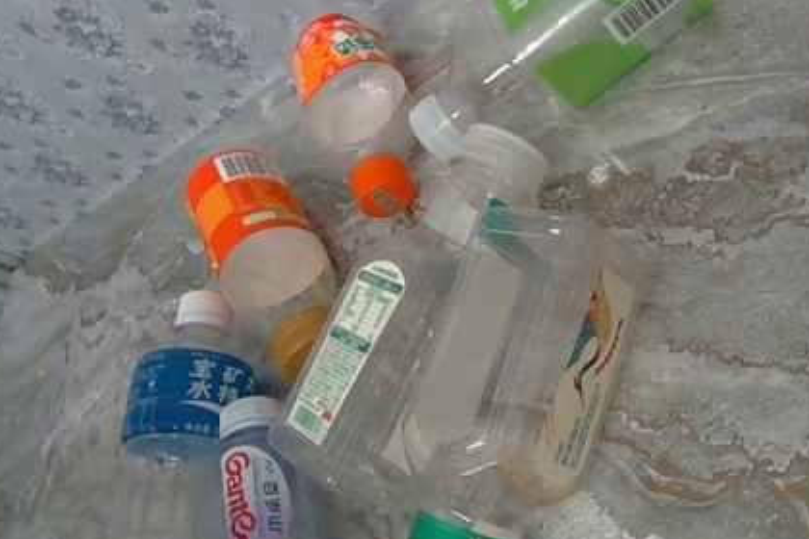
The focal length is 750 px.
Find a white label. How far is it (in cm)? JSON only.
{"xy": [378, 283], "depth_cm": 30.5}
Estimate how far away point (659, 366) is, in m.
0.283
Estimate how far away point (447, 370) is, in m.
0.273
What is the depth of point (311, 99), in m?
0.403
